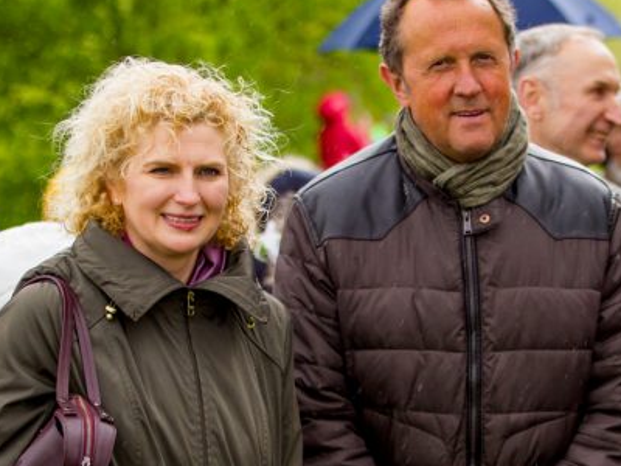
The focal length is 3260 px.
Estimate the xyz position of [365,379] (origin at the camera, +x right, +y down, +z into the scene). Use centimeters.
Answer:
(14, 38, 842)

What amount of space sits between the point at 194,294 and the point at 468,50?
1523 mm

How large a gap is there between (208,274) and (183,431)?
23.9 inches

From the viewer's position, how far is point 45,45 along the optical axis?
22426mm

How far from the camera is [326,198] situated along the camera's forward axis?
28.4 feet

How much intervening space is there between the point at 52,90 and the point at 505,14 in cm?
1369

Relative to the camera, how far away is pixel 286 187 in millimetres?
16173

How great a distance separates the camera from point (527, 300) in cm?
838

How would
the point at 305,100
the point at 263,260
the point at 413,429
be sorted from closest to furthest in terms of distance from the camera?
the point at 413,429, the point at 263,260, the point at 305,100

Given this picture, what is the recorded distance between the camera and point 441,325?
8320 mm

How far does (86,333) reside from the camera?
7.00 metres

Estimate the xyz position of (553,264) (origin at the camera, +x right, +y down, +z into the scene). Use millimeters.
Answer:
(632, 83, 8466)

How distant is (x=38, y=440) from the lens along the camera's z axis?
6.76 meters

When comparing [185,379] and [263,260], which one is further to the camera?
[263,260]

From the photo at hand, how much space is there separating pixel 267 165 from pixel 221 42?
14.0 m

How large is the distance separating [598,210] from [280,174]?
7900mm

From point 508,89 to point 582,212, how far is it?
1.26ft

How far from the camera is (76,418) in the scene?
6.72m

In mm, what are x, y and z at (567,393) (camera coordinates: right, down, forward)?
(670, 419, 8472)

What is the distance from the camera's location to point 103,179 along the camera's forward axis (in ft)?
24.8

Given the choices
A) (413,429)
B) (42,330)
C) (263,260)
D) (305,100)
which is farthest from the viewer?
(305,100)

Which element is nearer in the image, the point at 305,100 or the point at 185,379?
the point at 185,379
